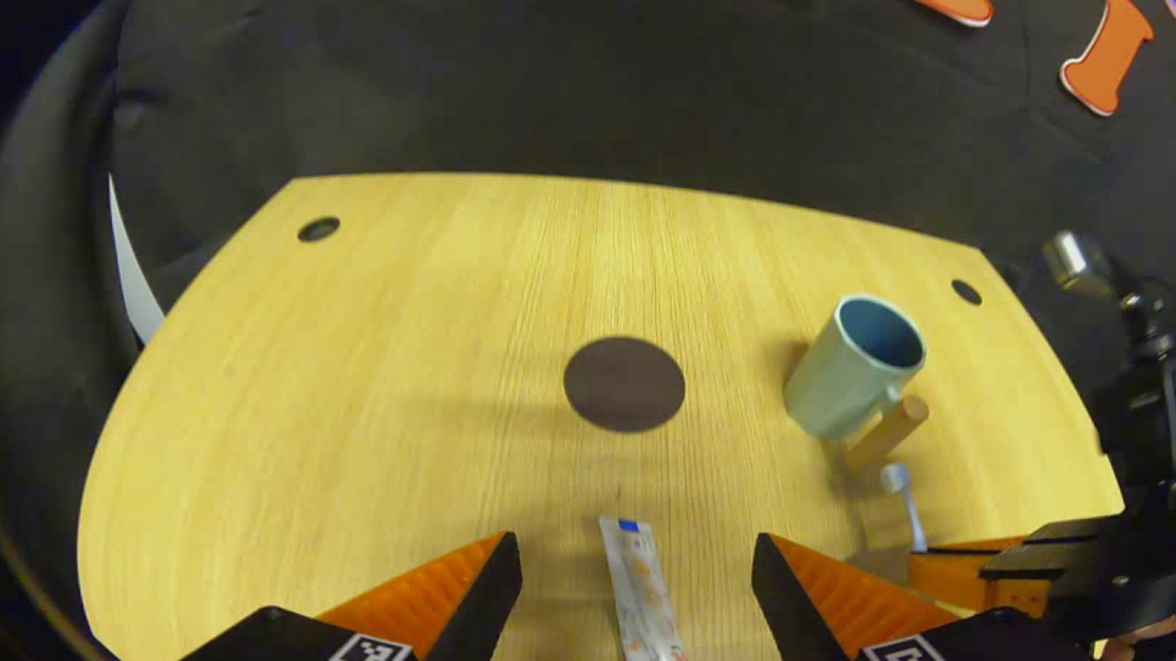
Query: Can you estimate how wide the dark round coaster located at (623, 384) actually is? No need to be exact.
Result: 4in
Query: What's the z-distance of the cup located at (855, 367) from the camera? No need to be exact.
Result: 10in
